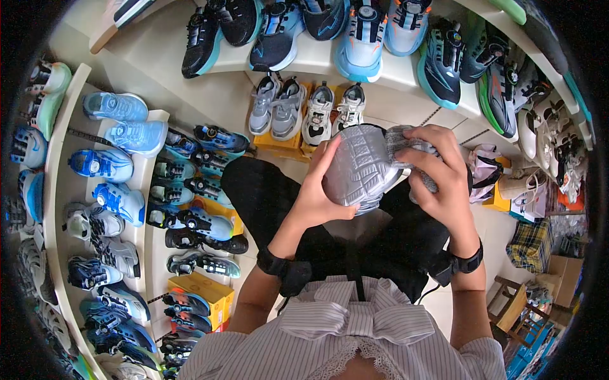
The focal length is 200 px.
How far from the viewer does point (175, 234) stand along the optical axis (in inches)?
30.20

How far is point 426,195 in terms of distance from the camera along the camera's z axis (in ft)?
0.579

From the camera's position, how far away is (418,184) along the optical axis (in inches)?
7.08

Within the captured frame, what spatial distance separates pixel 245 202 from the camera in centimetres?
48.3

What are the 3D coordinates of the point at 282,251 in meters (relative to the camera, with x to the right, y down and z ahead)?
(-0.032, 0.089, 0.293)

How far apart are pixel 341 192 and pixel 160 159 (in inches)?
29.16

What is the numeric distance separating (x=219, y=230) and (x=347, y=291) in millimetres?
565

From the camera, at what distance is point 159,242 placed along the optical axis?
70.7 centimetres

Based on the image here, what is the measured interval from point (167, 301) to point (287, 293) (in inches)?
30.77

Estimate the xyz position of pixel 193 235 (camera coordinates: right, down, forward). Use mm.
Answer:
(-542, 203, 840)

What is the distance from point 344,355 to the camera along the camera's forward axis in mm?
146

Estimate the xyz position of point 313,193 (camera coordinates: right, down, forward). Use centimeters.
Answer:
(1.4, -0.1, 26.9)

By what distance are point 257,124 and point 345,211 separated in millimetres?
585

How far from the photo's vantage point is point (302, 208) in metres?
0.275

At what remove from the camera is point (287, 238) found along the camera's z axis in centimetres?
28.8

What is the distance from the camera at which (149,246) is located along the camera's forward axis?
654 millimetres
